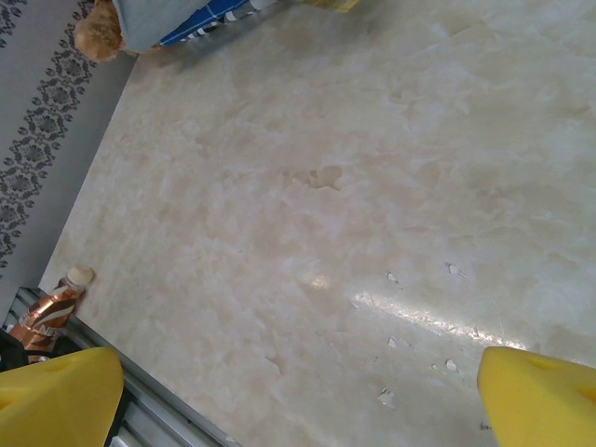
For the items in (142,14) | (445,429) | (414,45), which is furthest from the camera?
(142,14)

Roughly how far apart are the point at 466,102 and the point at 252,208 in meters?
0.244

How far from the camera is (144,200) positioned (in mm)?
552

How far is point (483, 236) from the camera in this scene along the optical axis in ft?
0.942

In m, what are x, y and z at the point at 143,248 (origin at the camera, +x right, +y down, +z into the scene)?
(-0.218, 0.029, 0.517)

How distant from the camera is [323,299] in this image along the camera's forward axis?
0.345 m

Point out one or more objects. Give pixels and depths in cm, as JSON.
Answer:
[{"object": "grey shirt", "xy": [148, 24], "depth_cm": 51.3}]

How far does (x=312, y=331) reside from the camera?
341 millimetres

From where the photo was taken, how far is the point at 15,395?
6.9 centimetres

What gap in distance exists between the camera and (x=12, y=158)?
0.641 metres

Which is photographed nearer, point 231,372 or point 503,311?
point 503,311

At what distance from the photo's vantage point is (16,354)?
1.357 feet

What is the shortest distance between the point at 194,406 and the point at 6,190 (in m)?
0.544

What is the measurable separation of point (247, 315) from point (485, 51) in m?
0.343

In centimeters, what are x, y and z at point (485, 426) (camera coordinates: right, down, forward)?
(13.0, 13.7, 25.1)

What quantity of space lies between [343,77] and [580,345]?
0.331m

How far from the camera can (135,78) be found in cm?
68.9

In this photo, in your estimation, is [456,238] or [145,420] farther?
[145,420]
